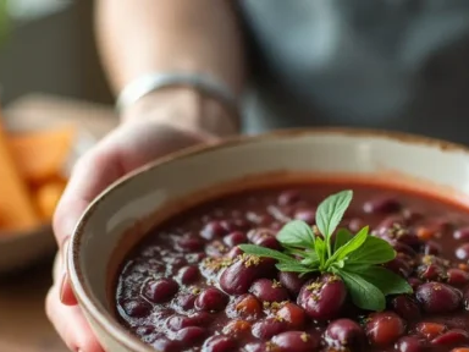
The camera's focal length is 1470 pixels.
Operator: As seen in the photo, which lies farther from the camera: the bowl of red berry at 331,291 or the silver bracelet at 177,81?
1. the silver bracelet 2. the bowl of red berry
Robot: 1
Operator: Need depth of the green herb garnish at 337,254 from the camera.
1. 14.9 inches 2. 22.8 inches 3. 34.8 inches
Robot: 2
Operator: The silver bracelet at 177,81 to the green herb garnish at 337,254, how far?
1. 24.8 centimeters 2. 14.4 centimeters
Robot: 1
